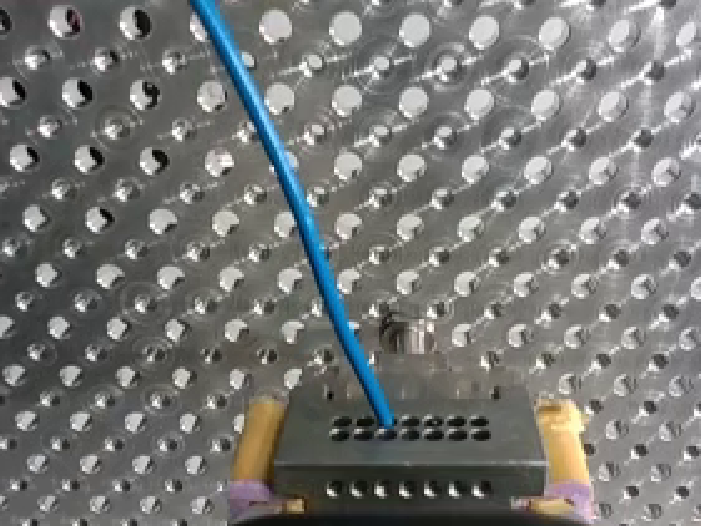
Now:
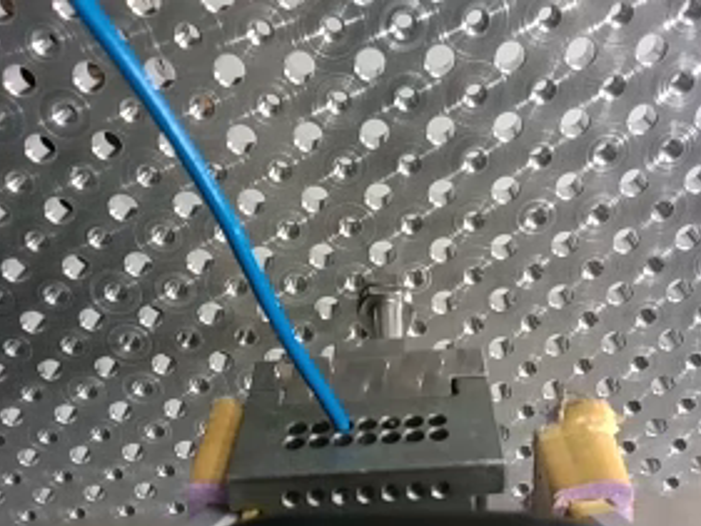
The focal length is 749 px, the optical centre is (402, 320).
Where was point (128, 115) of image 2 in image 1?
[178, 134]
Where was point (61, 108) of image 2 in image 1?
[113, 122]
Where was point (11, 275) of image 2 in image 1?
[44, 280]
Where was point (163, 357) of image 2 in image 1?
[183, 371]
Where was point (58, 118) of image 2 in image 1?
[110, 131]
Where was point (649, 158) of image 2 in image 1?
[671, 208]
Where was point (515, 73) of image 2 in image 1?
[549, 120]
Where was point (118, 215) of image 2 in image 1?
[157, 229]
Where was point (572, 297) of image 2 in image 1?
[588, 338]
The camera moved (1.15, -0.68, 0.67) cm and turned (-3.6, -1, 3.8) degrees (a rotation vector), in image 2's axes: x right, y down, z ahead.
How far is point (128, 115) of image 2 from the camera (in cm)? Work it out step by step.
In image 1: (178, 134)
Lens distortion: small
With the camera's turn undone = (178, 134) rotated by (3.6, 1, -3.8) degrees = (175, 99)
Shift in x = 175 - 128 = 47 px
Pixels from centre = 175 - 402 = -227 px
Depth = (focal length · move right - pixels from centre · move ahead) / shift = (749 · 1.15 - (-227) · 0.67) / 47 = (861.35 - (-152.09)) / 47 = 1013.44 / 47 = 21.6 cm
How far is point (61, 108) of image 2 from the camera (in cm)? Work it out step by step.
In image 1: (113, 122)
Lens distortion: small
With the camera's turn undone = (113, 122) rotated by (3.6, 1, -3.8) degrees = (109, 92)
Shift in x = 109 - 61 = 48 px
Pixels from centre = 109 - 402 = -293 px
Depth = (focal length · move right - pixels from centre · move ahead) / shift = (749 · 1.15 - (-293) · 0.67) / 48 = (861.35 - (-196.31)) / 48 = 1057.66 / 48 = 22.0 cm
